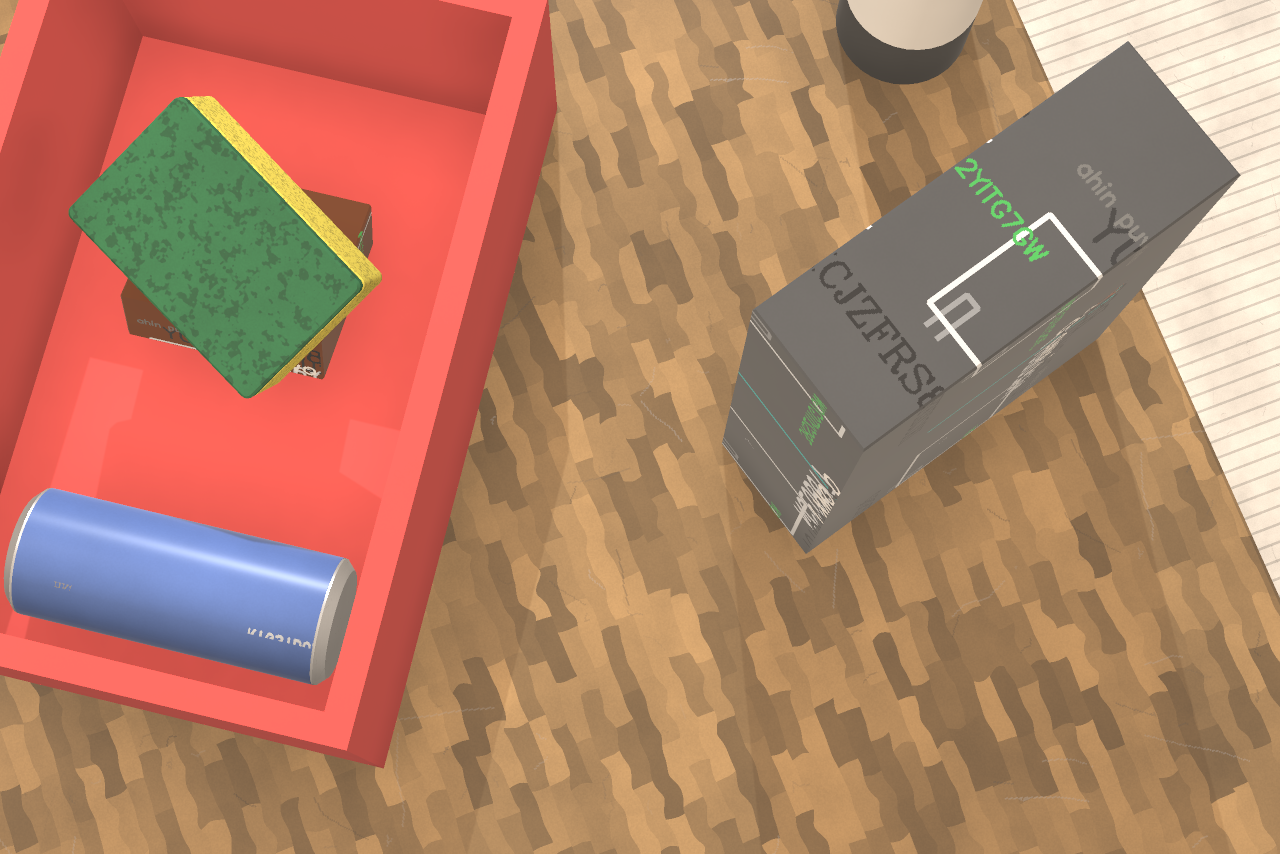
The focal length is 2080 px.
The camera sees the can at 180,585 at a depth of 82.6 cm.
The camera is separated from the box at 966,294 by 68.8 cm.
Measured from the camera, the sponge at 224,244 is 80.8 cm away.
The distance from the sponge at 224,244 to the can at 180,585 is 13.7 cm.
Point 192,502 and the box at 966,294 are 36.7 cm apart.
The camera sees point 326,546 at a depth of 88.3 cm.
